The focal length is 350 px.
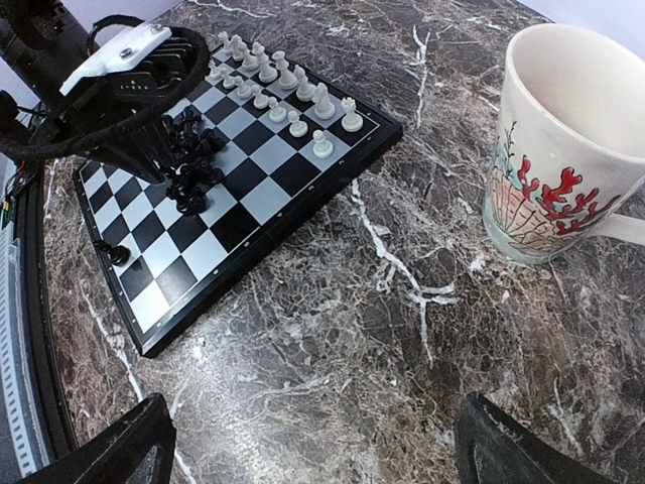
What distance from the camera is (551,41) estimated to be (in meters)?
0.128

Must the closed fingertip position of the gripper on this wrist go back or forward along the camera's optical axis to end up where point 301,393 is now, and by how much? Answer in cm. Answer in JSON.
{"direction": "forward", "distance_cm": 12.5}

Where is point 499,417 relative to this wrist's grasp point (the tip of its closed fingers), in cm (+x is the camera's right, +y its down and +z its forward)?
(4.8, -0.6, -2.0)

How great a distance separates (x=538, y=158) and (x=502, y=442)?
0.116 metres

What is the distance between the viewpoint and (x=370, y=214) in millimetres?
260

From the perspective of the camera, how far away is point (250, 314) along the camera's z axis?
0.823 ft

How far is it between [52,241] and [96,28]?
0.287 metres

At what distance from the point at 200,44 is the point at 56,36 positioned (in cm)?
10.7

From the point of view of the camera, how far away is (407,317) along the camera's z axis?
0.223 meters

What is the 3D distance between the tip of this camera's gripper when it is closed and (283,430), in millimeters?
141

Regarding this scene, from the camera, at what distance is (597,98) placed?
135mm

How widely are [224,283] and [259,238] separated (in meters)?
0.043

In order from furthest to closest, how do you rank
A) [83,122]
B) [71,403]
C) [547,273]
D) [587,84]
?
[71,403] > [547,273] > [83,122] > [587,84]

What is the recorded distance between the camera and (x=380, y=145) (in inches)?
10.49

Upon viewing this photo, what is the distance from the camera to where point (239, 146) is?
0.980 feet

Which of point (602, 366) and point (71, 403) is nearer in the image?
point (602, 366)

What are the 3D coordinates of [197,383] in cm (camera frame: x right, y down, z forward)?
(-8.8, 10.7, 23.8)

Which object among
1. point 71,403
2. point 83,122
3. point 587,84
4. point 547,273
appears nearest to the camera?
point 587,84

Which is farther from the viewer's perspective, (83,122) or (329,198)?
(329,198)

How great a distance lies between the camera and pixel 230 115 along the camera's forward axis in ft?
1.052

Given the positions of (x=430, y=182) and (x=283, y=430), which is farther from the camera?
(x=430, y=182)

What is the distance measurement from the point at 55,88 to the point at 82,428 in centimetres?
28.8

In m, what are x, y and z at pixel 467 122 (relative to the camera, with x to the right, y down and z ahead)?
(0.137, -0.106, 0.273)

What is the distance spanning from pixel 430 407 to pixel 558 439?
0.314 feet

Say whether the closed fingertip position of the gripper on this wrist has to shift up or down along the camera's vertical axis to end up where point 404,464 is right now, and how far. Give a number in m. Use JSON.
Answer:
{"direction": "down", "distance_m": 0.089}

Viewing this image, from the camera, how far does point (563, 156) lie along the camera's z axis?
11.1 cm

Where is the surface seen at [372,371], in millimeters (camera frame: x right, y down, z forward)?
(39, 84, 214)
